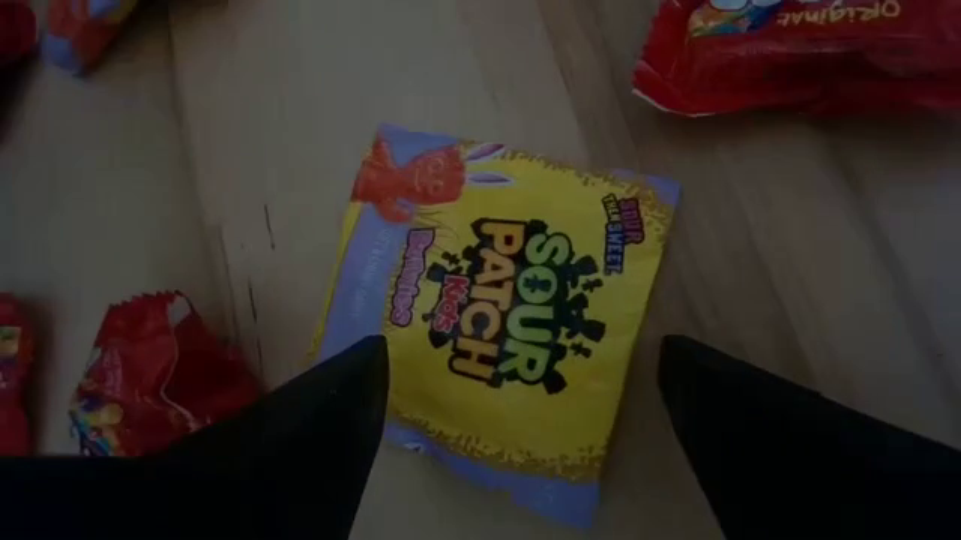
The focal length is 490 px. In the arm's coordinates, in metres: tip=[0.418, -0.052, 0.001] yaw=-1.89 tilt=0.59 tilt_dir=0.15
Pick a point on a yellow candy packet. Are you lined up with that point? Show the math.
Yellow candy packet: at (496, 314)
Going straight down, the gripper lands at: (532, 355)
Error right in the picture ≈ -0.008 m
Error up in the picture ≈ 0.010 m
Picture right, in the arm's axes = (cos(yaw), sin(yaw)) = (cos(-1.89), sin(-1.89)) = (-0.314, -0.949)
Picture up, in the arm's axes = (-sin(yaw), cos(yaw)) = (0.949, -0.314)
Move = error right × picture right + error up × picture up = -0.008 × (-0.314, -0.949) + 0.010 × (0.949, -0.314) = (0.012, 0.004) m
Goal = tip + move = (0.418, -0.052) + (0.012, 0.004) = (0.430, -0.048) m
Length of the move = √(0.012² + 0.004²) = 0.013 m
Lined up (within 0.02 m)? 0.013 < 0.02, so yes
